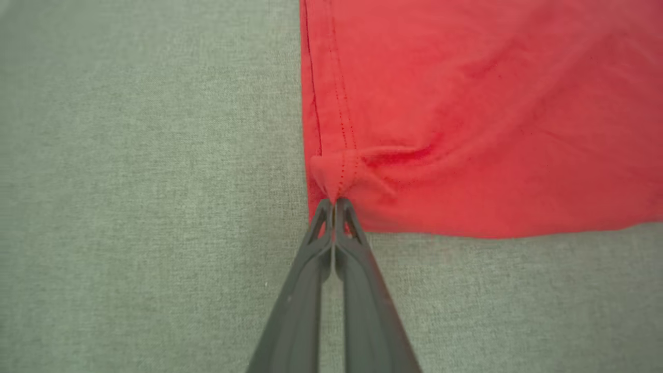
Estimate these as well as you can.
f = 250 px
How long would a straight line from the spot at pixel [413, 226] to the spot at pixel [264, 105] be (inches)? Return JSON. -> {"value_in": 4.0}
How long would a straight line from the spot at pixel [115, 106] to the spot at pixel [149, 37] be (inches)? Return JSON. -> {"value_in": 2.2}
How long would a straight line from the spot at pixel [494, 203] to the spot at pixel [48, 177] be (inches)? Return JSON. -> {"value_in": 9.4}
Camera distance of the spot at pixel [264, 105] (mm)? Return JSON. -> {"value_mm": 143}
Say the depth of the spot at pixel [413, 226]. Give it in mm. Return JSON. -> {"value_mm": 125}
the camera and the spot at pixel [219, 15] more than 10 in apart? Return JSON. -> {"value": false}
